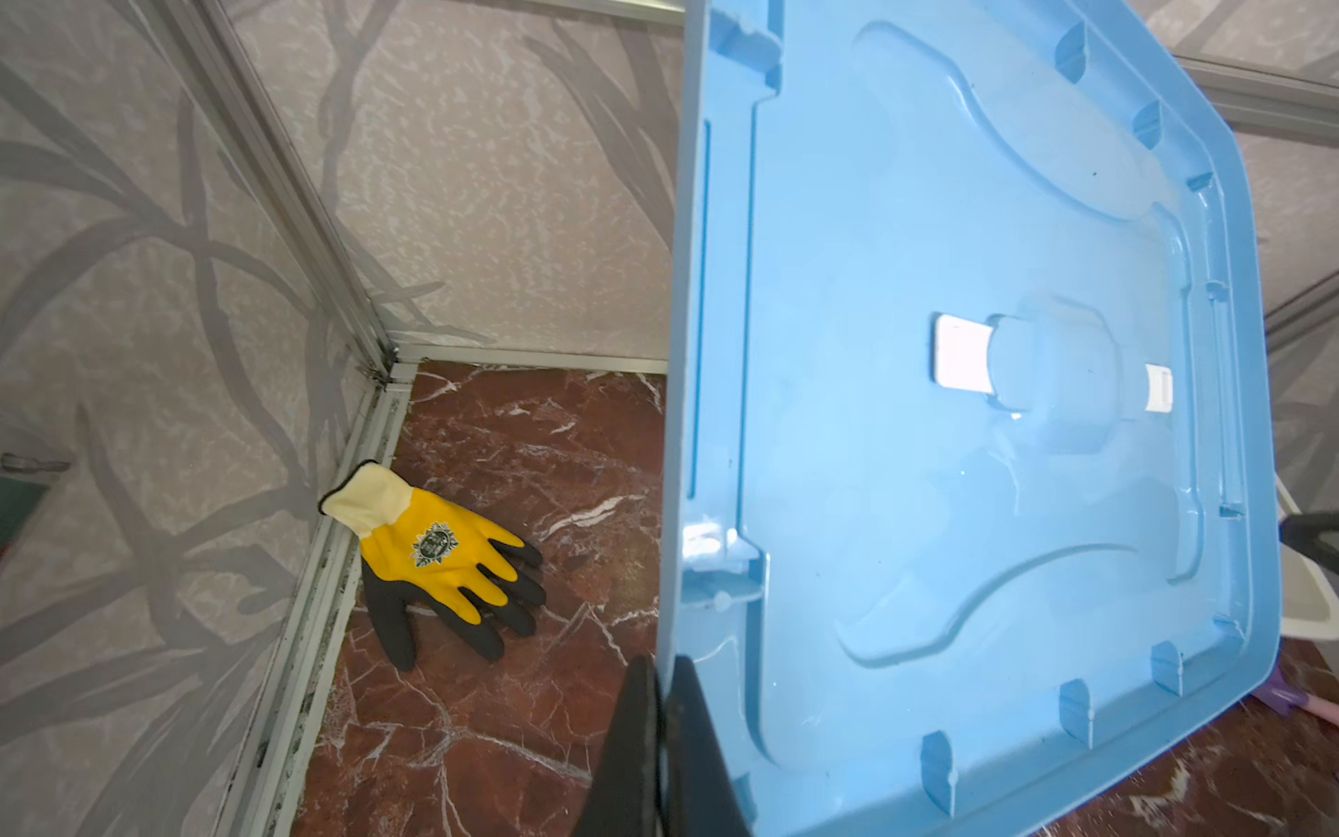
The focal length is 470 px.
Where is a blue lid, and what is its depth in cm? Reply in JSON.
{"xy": [969, 582], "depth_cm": 14.1}
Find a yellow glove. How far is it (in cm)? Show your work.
Pixel: (434, 550)
Endpoints: (407, 483), (486, 657)
Size in the image = sqrt((486 - 407)^2 + (657 - 483)^2) = 191 px
Physical size: about 18.3 cm
Depth = focal length * physical size / size in the image = 470 * 18.3 / 191 = 45.0 cm
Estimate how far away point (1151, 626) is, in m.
0.186
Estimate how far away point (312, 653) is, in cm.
44.4
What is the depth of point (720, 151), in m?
0.108
